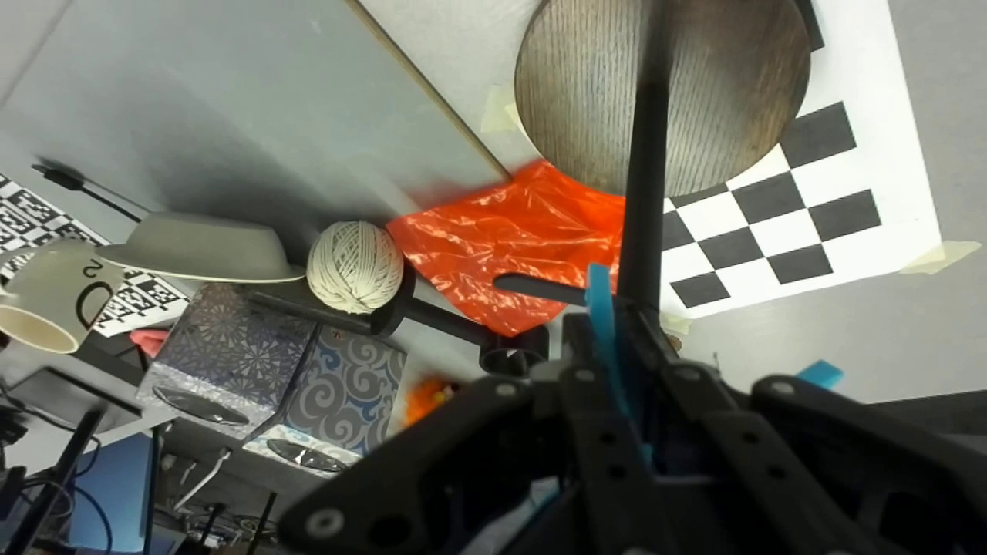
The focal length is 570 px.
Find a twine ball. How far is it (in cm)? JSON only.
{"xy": [355, 270], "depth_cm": 45.2}
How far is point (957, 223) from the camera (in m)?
0.39
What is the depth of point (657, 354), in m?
0.14
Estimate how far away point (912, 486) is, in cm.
9.7
